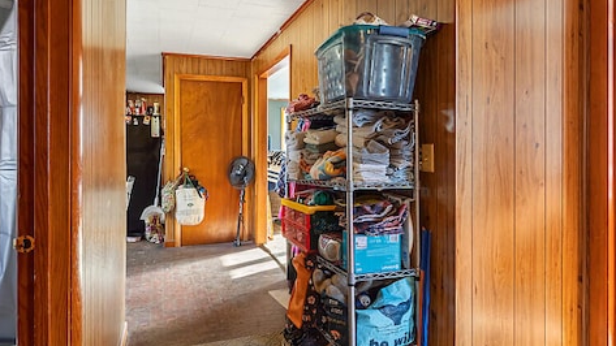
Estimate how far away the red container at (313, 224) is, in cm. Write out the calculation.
Opposite edges: (281, 226), (339, 226)
Physical size: about 30.7 cm
Size in pixels = 339 - 281 = 58 px
Focal length: about 400 px
Depth = focal length * physical size / size in pixels = 400 * 30.7 / 58 = 211.7 cm
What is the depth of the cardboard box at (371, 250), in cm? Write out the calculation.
Opposite edges: (341, 252), (402, 252)
Physical size: about 27.6 cm
Size in pixels = 402 - 341 = 61 px
Depth = focal length * physical size / size in pixels = 400 * 27.6 / 61 = 181.0 cm
